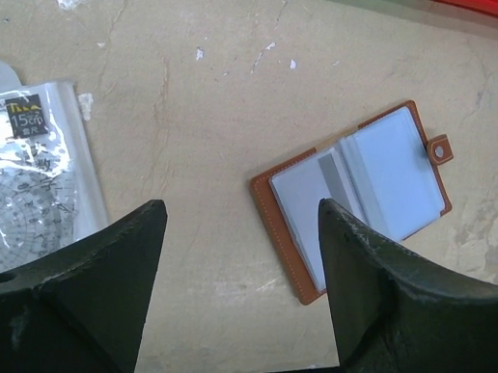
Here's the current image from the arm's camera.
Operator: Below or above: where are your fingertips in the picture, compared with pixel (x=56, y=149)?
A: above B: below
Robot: B
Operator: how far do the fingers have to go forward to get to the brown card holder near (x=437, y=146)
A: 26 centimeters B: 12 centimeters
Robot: B
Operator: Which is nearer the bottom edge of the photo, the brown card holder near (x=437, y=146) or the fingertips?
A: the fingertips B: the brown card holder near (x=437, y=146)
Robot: A
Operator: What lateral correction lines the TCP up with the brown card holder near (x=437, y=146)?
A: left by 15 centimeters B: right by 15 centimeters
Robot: B
